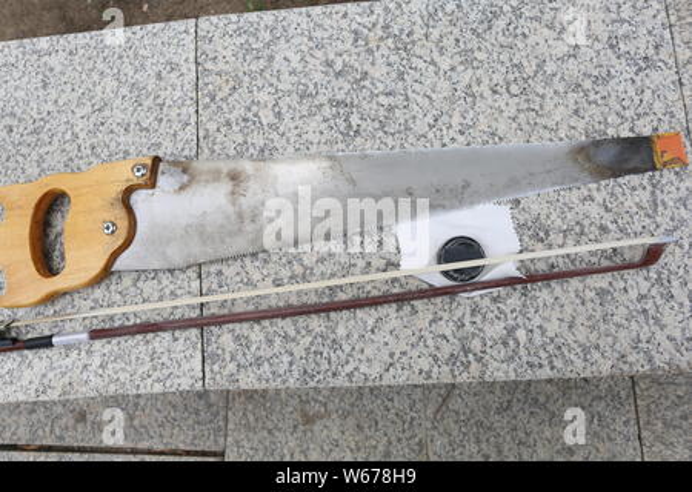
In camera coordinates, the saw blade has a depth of 84.4 centimeters.
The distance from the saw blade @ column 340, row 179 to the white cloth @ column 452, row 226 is 12.5 centimeters.
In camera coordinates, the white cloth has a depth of 83.2 centimeters.
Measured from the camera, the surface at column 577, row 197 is 82.5 centimeters away.
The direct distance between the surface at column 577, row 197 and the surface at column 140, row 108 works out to 47.0 centimeters.
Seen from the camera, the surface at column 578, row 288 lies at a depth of 81.1 centimeters.
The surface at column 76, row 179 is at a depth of 83.6 centimeters.
